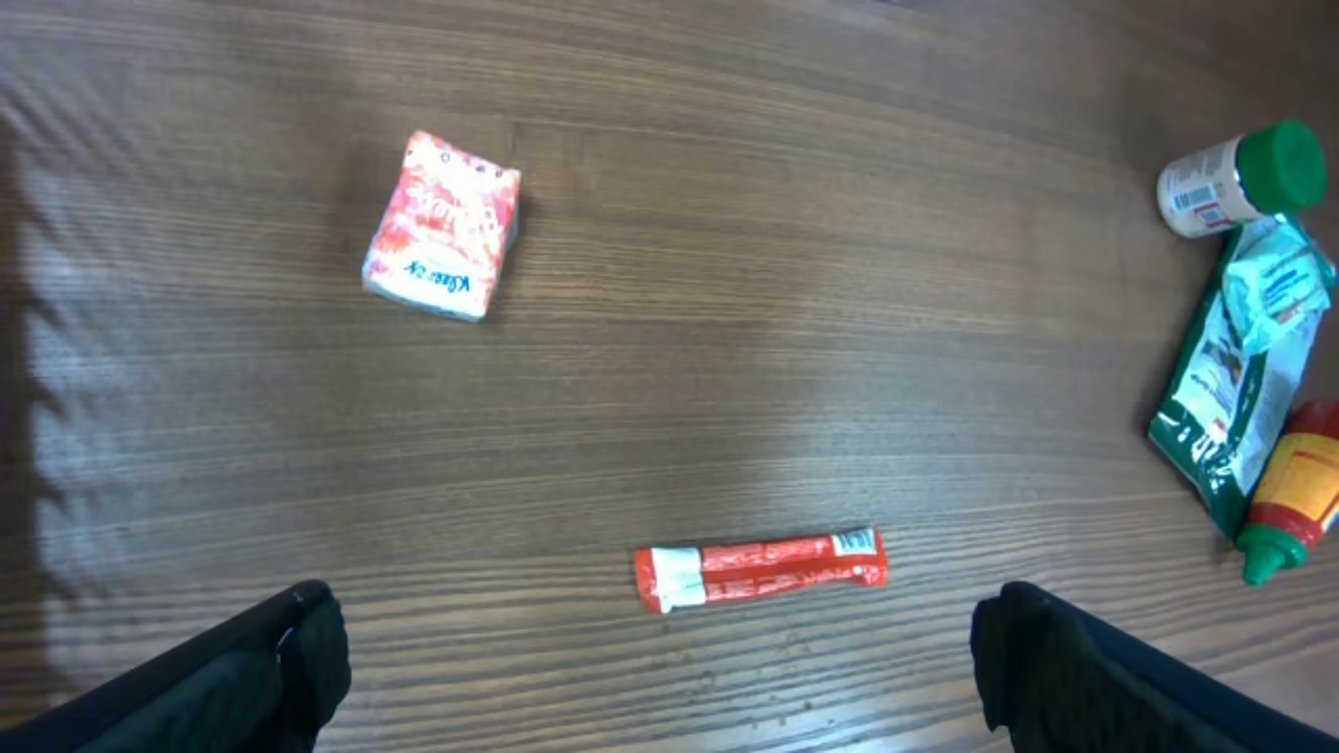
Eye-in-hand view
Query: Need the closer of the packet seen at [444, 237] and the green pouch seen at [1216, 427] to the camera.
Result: The packet.
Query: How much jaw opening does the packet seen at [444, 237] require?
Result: 5.3 cm.
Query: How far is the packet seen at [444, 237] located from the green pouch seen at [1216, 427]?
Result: 58.2 cm.
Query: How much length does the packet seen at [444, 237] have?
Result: 7.4 cm.
